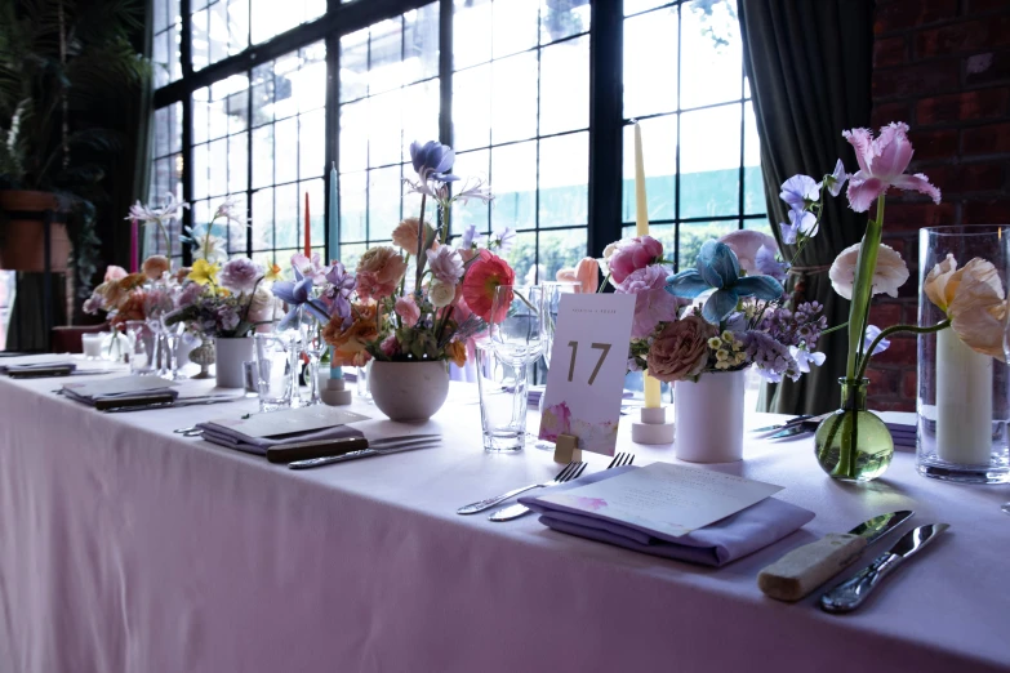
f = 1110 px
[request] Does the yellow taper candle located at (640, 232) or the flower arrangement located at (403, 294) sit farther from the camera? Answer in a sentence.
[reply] Of the two, the yellow taper candle located at (640, 232) and the flower arrangement located at (403, 294), the farther is the flower arrangement.
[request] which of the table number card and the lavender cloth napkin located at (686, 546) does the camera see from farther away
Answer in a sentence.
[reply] When the table number card and the lavender cloth napkin located at (686, 546) are compared by camera distance, the farther is the table number card.
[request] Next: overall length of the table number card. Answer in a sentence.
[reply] In the real world, the longest dimension of the table number card is about 13.2cm.
